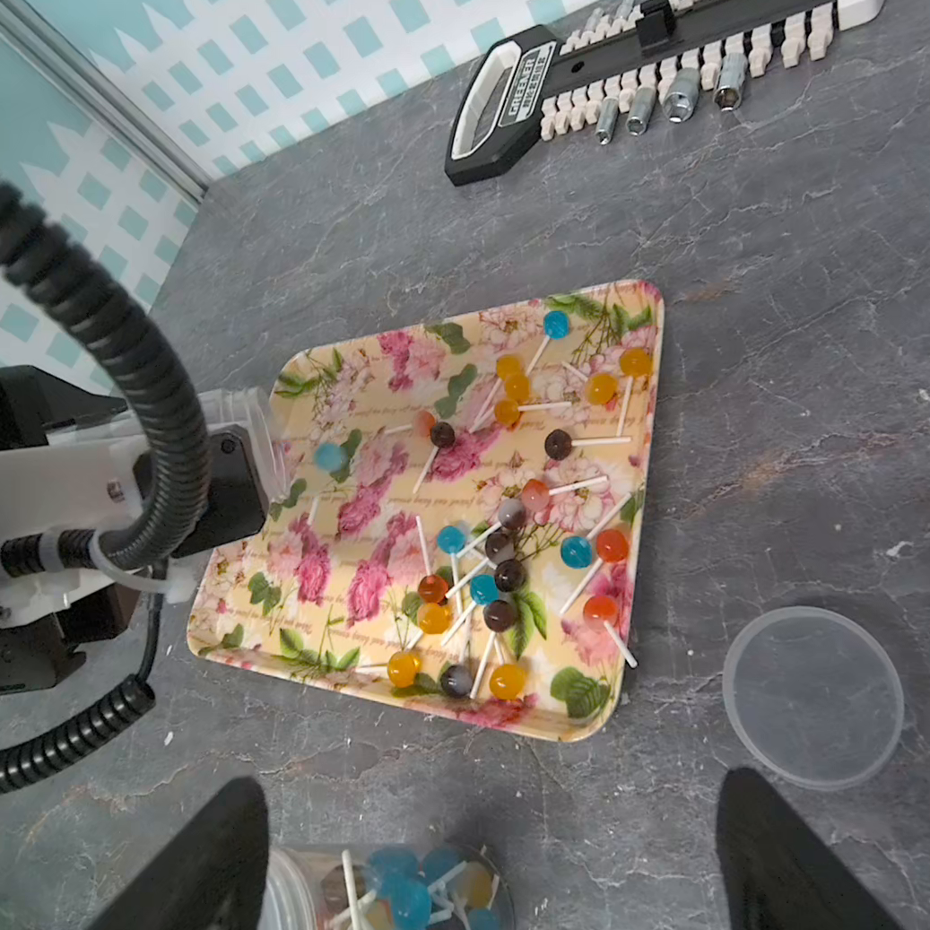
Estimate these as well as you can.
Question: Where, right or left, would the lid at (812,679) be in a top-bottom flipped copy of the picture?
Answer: Right

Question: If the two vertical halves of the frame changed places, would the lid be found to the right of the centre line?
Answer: No

